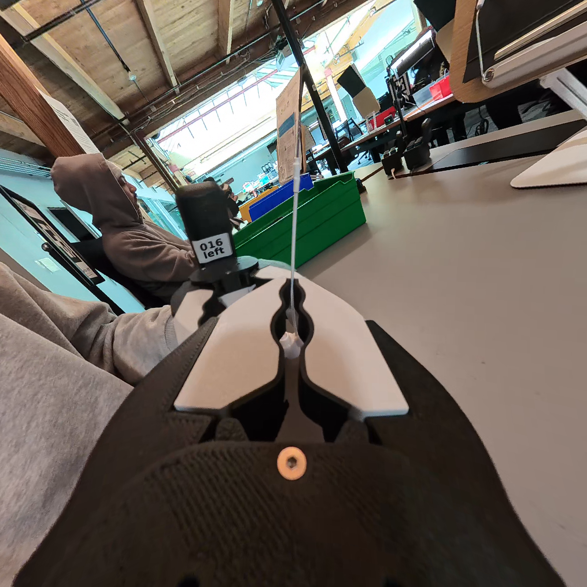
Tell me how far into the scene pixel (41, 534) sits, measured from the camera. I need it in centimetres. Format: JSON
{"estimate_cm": 18}
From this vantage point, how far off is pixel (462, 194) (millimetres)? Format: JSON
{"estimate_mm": 393}
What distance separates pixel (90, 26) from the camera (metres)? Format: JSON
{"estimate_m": 3.04}
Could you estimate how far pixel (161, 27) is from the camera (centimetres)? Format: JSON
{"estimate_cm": 368}
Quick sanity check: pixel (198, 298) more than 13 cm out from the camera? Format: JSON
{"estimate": true}
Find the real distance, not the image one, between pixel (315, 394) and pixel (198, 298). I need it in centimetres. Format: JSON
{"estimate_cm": 17}
